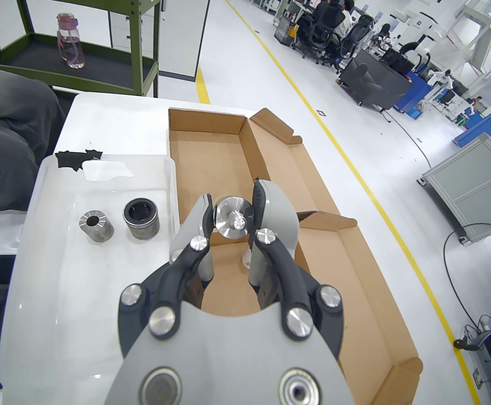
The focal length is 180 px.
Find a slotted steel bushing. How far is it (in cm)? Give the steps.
Pixel: (96, 228)
Edge pixels: (85, 212), (108, 240)
Span in pixels = √((108 − 85)² + (240 − 212)²) = 36 px
Real span ≈ 5.9 cm
Depth = focal length × real span / span in pixels = 180 × 5.9 / 36 = 29.5 cm
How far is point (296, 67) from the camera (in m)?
3.05
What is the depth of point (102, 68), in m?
0.85
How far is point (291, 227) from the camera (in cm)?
9.9
